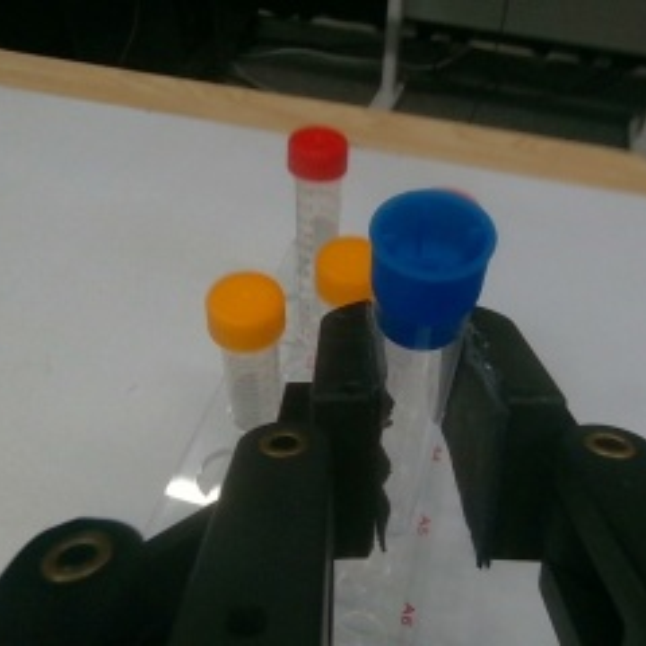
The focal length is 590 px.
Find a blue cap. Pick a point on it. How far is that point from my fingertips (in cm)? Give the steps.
Where the fingertips would meet: at (400, 366), depth: about 11.2 cm
Blue cap: at (432, 227), depth: about 6.4 cm
Ahead = object depth - fingertip depth = 6.4 - 11.2 = -4.8 cm
Right of the fingertips: about 0.0 cm
Down from the fingertips: about -1.9 cm
Total distance = sqrt(ahead^2 + right^2 + down^2) = sqrt((-4.8)^2 + 0.0^2 + (-1.9)^2) = 5.2 cm
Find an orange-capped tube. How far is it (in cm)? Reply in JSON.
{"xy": [246, 294], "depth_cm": 15.3}
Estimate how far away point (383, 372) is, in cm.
8.0
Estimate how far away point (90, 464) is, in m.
0.250
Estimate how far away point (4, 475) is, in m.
0.244
